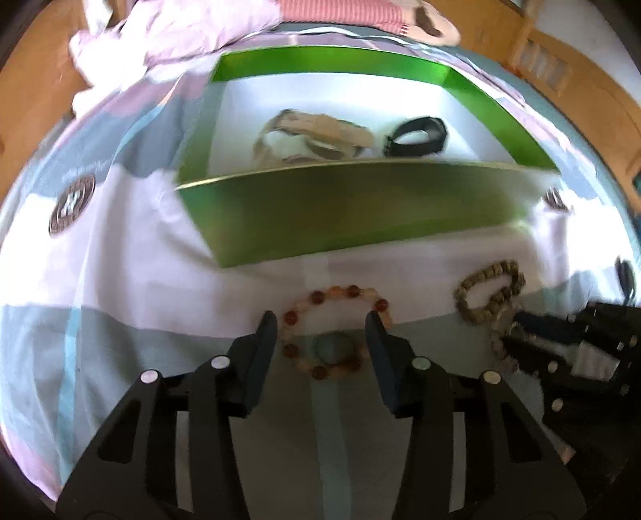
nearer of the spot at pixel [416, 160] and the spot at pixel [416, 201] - the spot at pixel [416, 160]
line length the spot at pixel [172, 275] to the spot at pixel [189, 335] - 4.0 cm
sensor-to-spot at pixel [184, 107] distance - 23.0 cm
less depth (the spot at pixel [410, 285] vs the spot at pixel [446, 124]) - the spot at pixel [410, 285]
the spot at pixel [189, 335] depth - 11.8 cm
